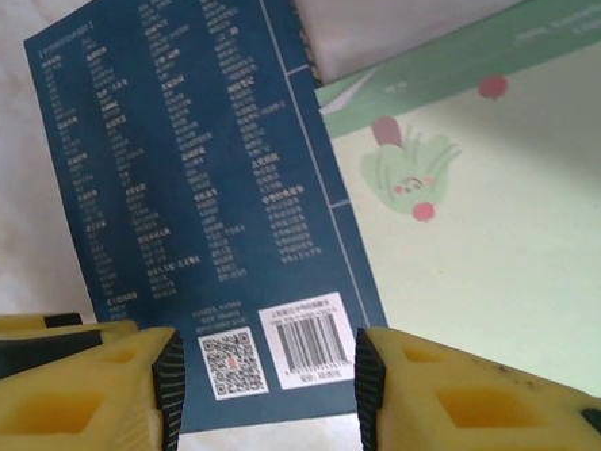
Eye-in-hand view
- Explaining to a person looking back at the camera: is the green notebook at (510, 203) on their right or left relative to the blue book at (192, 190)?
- left
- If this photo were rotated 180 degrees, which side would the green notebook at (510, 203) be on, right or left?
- left
